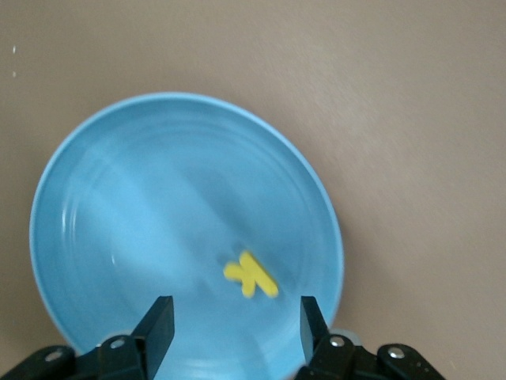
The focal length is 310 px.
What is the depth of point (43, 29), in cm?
20.0
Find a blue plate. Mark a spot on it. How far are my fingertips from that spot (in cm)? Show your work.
Where the fingertips would meet: at (236, 309), depth ~ 16.4 cm
Blue plate: at (169, 184), depth ~ 20.2 cm
Ahead = object depth - fingertip depth = 20.2 - 16.4 = 3.8 cm
Right of the fingertips ~ -4.6 cm
Down from the fingertips ~ -6.8 cm
Distance = sqrt(ahead**2 + right**2 + down**2) = sqrt(3.8**2 + (-4.6)**2 + (-6.8)**2) = 9.0 cm
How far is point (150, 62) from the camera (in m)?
0.195
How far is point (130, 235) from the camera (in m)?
0.211
